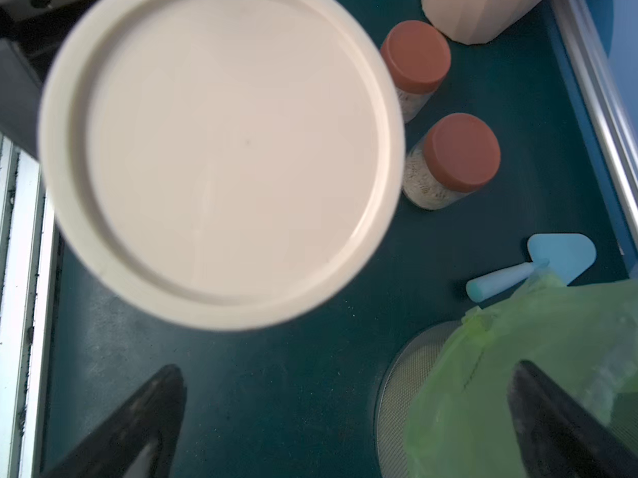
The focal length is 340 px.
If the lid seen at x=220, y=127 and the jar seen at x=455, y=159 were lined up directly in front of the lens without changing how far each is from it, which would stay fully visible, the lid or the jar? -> the lid
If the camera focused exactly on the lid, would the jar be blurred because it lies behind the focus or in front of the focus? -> behind the focus
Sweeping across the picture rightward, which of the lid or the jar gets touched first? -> the lid
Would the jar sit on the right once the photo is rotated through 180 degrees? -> no
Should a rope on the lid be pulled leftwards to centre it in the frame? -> no
